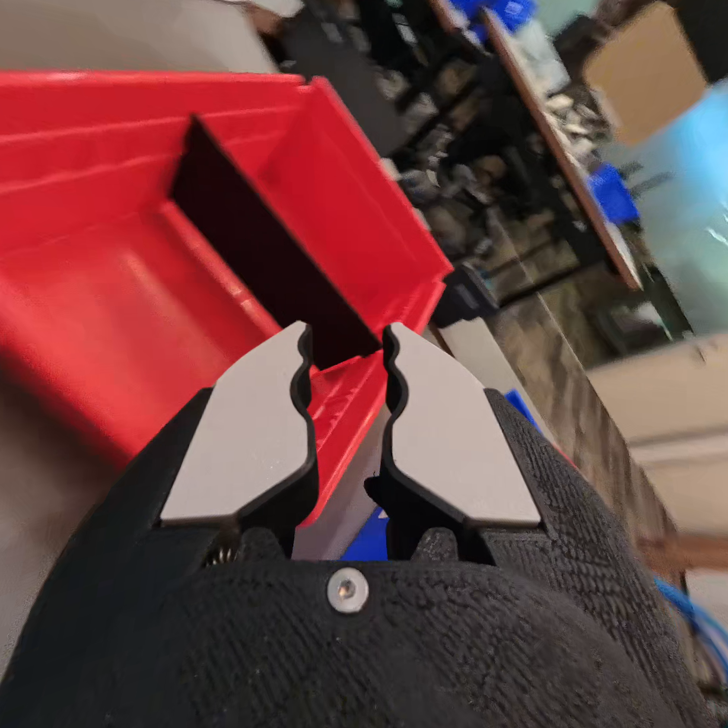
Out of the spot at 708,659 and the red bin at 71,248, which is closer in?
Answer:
red bin at 71,248
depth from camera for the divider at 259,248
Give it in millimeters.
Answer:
248
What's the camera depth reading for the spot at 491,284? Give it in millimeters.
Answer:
2855
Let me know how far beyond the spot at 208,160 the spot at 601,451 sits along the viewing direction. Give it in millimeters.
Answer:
3045
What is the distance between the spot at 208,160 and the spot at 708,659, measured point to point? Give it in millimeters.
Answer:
4931
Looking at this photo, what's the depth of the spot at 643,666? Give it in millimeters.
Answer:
49
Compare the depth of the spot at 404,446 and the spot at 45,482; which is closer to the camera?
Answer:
spot at 404,446
